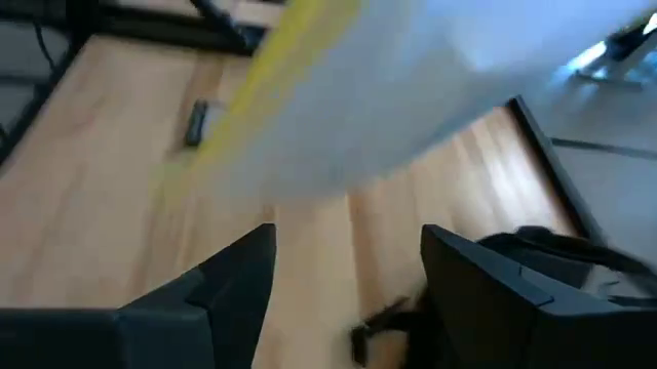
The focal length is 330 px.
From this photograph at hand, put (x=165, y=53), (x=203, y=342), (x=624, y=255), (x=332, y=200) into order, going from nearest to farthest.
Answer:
(x=203, y=342), (x=624, y=255), (x=332, y=200), (x=165, y=53)

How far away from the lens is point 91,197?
35.9 cm

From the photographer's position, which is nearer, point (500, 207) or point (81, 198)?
point (81, 198)

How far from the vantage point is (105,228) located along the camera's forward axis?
1.125ft

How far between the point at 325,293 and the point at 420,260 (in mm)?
122

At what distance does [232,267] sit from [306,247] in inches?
12.08

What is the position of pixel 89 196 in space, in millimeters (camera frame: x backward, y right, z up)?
(-359, -258, -11)

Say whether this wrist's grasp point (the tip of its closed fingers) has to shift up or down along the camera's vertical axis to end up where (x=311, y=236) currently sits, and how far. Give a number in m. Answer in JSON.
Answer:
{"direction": "down", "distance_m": 0.039}

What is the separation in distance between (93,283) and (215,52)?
390mm

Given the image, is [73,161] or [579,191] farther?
[579,191]

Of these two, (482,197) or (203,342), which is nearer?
(203,342)

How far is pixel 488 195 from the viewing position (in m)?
0.480

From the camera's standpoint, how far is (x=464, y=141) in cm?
53.7

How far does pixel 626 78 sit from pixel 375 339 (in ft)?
13.168

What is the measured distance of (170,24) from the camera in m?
0.552

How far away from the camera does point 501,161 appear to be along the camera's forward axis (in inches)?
20.79

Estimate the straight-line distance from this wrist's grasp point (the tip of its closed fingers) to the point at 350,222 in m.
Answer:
0.298

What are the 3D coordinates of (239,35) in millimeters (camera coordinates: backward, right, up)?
(-527, -140, 239)

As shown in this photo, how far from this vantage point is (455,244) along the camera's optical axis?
89 mm

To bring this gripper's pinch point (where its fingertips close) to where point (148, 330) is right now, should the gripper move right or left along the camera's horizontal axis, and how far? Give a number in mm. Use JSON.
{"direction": "left", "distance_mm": 32}

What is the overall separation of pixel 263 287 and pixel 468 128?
0.548m

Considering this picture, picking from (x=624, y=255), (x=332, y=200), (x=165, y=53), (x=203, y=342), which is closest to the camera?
(x=203, y=342)

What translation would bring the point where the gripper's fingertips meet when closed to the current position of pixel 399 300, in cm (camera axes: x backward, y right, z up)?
(-25.2, 6.7, -10.6)

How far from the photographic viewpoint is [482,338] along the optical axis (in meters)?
0.075

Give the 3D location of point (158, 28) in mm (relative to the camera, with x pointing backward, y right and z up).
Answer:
(-540, -276, 257)

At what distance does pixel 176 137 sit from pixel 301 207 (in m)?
0.187

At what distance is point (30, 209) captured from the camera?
337 millimetres
